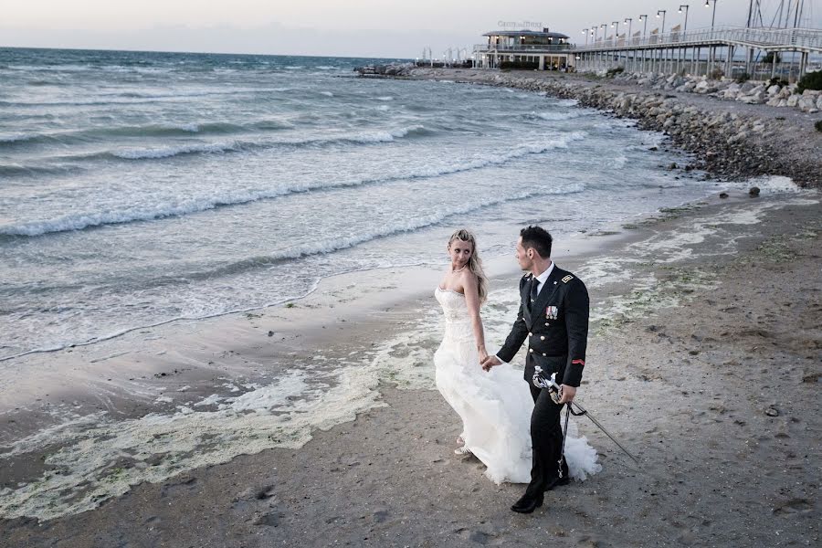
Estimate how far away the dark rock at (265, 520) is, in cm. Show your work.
Opposite edges: (254, 518), (280, 520)
Real span ~ 18.5 cm
Apparent span = sqrt((280 - 254)**2 + (520 - 518)**2) = 26 px
Focal length ~ 720 px
Distance = focal length * real span / apparent span = 720 * 18.5 / 26 = 512.3 cm
